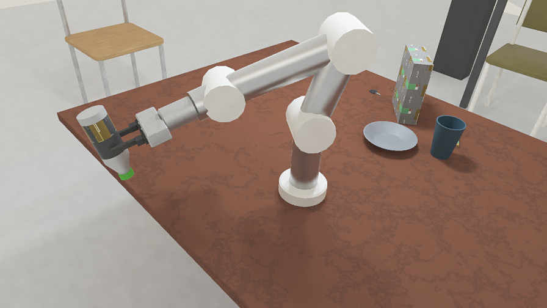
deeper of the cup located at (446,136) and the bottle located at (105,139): the cup
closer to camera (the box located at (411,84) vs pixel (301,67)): pixel (301,67)
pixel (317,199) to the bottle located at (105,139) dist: 47.5 centimeters
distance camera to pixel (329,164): 107.5 centimeters
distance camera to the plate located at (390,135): 119.7 centimeters
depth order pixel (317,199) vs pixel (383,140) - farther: pixel (383,140)
